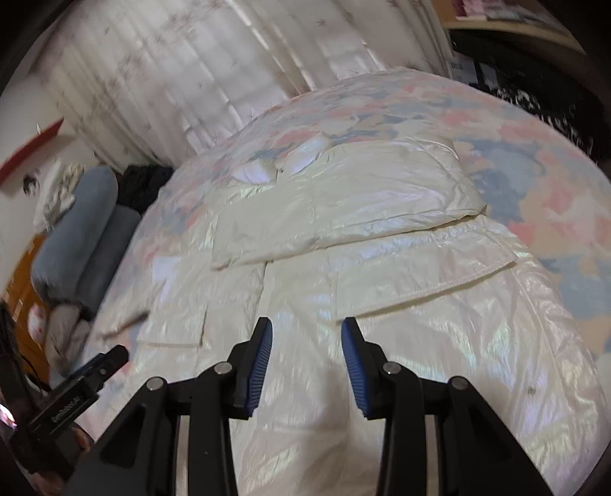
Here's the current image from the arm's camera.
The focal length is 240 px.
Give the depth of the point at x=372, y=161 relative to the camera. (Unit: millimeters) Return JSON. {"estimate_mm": 296}
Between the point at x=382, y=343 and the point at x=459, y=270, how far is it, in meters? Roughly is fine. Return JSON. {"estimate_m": 0.09}
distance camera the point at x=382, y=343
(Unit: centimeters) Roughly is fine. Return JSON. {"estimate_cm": 17}
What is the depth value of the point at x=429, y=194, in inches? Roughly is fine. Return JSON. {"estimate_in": 9}
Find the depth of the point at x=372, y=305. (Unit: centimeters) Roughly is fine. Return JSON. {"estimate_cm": 19}
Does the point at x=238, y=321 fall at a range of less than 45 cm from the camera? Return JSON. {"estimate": true}
